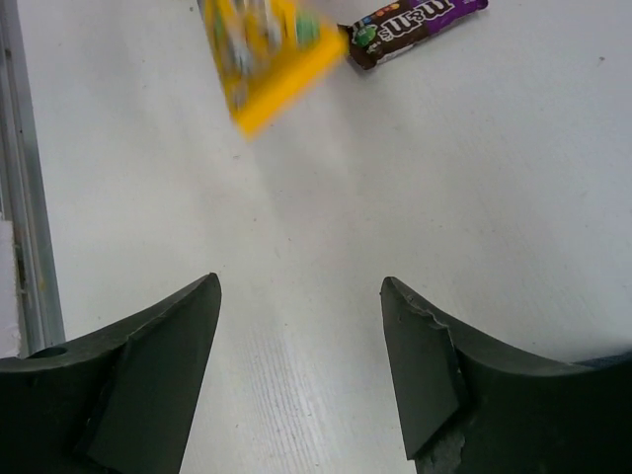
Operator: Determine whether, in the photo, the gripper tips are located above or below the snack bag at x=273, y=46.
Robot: below
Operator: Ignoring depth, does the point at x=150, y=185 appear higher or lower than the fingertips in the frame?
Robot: higher
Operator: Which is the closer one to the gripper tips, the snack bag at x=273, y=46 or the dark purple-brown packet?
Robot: the snack bag
